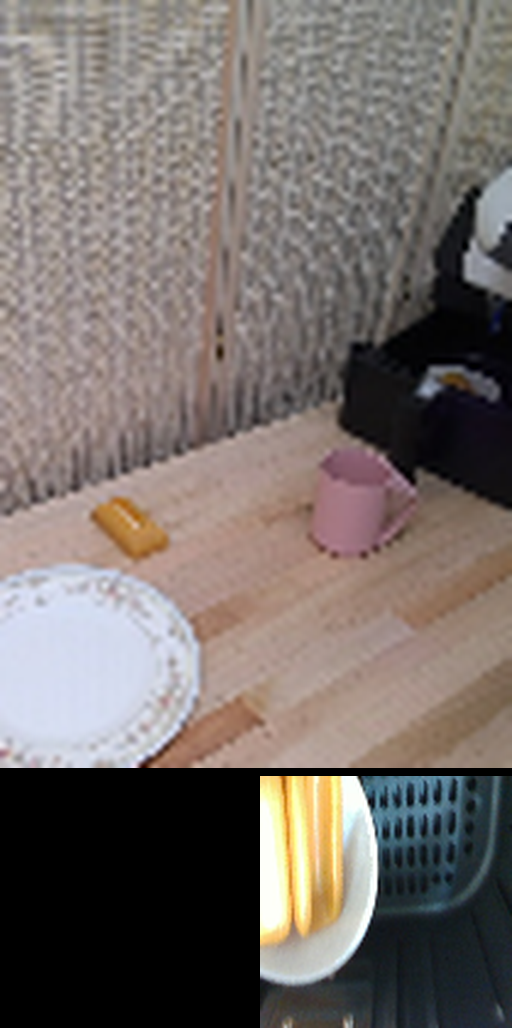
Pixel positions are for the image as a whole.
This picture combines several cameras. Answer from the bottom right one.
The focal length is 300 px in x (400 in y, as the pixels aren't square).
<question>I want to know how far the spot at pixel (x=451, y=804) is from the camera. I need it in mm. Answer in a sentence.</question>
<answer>In camera coordinates, the spot at pixel (x=451, y=804) has a depth of 209 mm.</answer>
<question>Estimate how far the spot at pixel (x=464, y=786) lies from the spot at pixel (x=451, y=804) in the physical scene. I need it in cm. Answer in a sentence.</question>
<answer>The spot at pixel (x=451, y=804) and the spot at pixel (x=464, y=786) are 1 cm apart.</answer>
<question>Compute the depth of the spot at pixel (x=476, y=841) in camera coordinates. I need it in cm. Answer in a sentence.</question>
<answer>Measured from the camera, the spot at pixel (x=476, y=841) is 21 cm away.</answer>
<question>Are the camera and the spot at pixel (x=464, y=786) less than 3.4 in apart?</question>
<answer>No.</answer>
